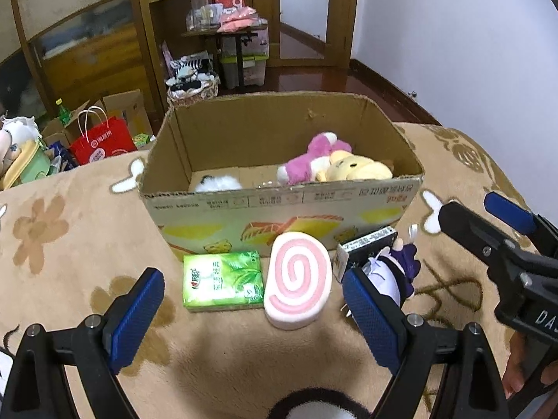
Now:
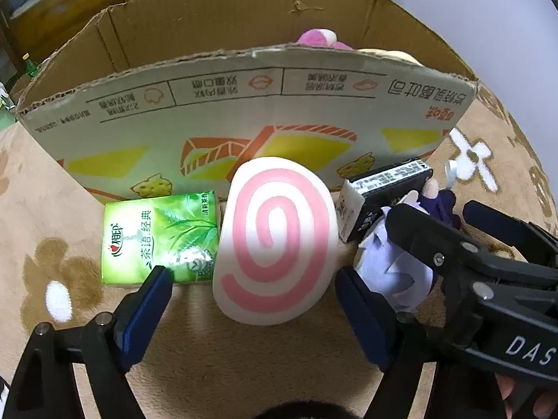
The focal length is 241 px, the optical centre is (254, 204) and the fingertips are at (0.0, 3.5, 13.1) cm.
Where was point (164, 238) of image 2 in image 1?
[228, 278]
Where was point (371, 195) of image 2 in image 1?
[353, 252]
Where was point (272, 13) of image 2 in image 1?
[293, 119]
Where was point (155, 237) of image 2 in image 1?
[223, 277]
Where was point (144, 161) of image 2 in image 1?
[219, 232]
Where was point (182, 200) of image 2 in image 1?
[239, 256]
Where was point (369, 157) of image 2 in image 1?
[353, 228]
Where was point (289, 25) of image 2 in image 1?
[304, 127]
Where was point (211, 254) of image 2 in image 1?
[258, 288]
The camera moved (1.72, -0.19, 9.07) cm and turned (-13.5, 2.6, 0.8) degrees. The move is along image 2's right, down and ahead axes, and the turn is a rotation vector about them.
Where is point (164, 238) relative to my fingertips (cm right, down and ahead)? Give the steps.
Same point in image 1: (228, 278)
Lens distortion: small
Without the rotation = (228, 278) rotated by (13.5, -2.6, -0.8) degrees = (219, 220)
Disparity in x = 219 - 164 = 55 px
Pixels from centre = 219 - 254 = -35 px
Depth = (focal length * move right - pixels from centre * move ahead) / disparity = (241 * 1.72 - (-35) * 9.07) / 55 = (414.52 - (-317.45)) / 55 = 731.97 / 55 = 13.3 cm
Right of the camera: about -5.2 cm
Down from the camera: about 2.0 cm
From the fingertips = (right, down, depth) - fingertips = (-5.2, 2.0, 13.3) - (0.0, 3.5, 13.1) = (-5.2, -1.5, 0.2) cm
Between the fingers? no
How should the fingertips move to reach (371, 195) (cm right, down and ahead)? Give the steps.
Same point in image 1: (353, 252)
Lens distortion: too large to triangulate
Depth by eye: about 11.6 cm
Right of the camera: about 6.1 cm
Down from the camera: about -0.4 cm
From the fingertips = (right, down, depth) - fingertips = (6.1, -0.4, 11.6) - (0.0, 3.5, 13.1) = (6.1, -3.9, -1.5) cm
Between the fingers? no
